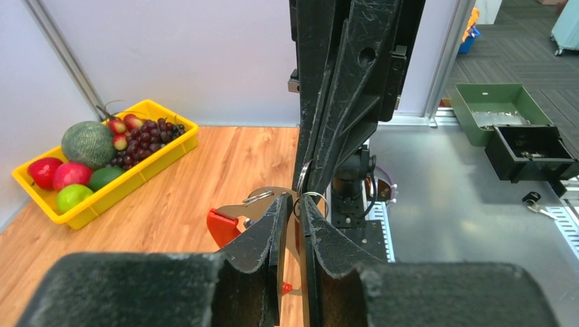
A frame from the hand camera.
Of pixel (397, 284) and pixel (151, 212), the more remote from the camera is pixel (151, 212).
Along the camera's viewing axis, pixel (392, 91) is 18 cm out.
Measured in 3D, the distance from pixel (392, 91) to pixel (176, 122) is 75 cm.
Measured from the camera, pixel (341, 124) is 15 cm away.
The depth of pixel (526, 283) is 3 cm.
The camera is separated from pixel (133, 116) by 77 cm.
From the viewpoint of this photo, pixel (176, 122) is 82 cm away.
